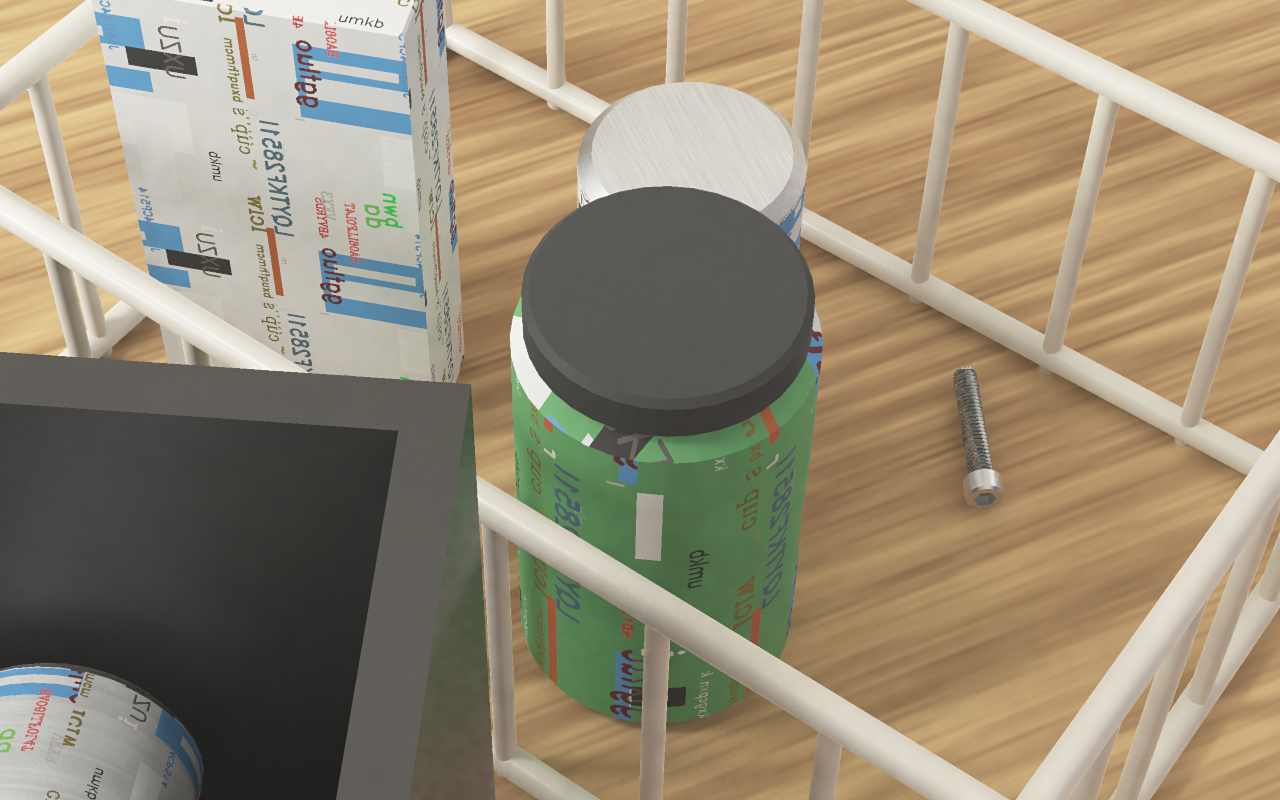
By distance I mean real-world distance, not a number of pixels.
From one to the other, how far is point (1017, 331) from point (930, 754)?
0.269m

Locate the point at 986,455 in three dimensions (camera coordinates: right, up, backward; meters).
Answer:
(0.110, -0.018, -0.790)

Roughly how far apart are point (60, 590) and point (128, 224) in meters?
0.293

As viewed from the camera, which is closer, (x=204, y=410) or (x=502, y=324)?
(x=204, y=410)

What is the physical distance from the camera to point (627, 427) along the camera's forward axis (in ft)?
2.055

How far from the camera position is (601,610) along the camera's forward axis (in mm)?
690

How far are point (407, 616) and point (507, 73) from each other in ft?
1.402

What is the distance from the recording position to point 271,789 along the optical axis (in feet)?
2.147

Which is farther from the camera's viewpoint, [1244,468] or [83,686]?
[1244,468]

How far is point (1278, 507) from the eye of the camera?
2.149 feet

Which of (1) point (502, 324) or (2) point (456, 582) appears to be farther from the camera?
(1) point (502, 324)

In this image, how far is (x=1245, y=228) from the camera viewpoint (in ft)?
2.372

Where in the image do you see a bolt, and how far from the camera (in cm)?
(976,443), 79.2 cm

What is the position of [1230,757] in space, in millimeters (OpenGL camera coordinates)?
(174, -105, -734)

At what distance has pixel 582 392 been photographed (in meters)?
0.624

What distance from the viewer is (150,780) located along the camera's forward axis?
1.922ft

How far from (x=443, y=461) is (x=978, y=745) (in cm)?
27.1

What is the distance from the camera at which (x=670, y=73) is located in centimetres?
83.9
